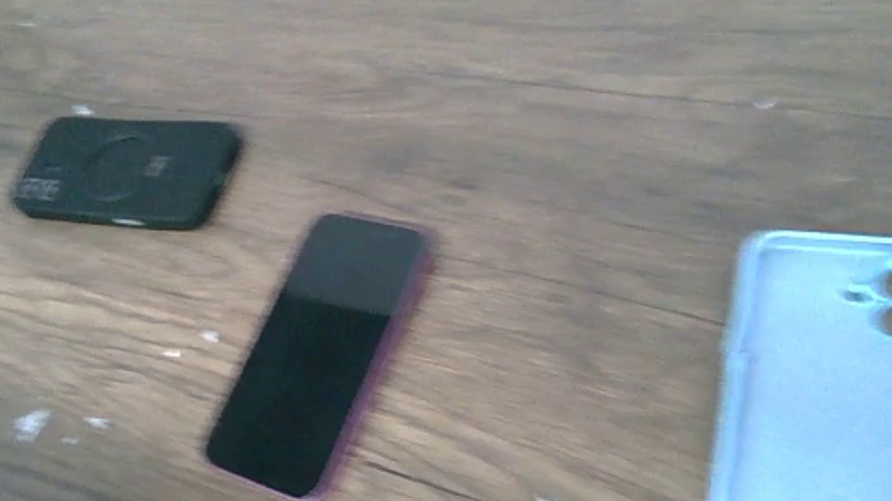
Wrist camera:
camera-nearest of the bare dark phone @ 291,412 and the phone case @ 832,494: The phone case
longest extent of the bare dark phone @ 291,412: 0.145m
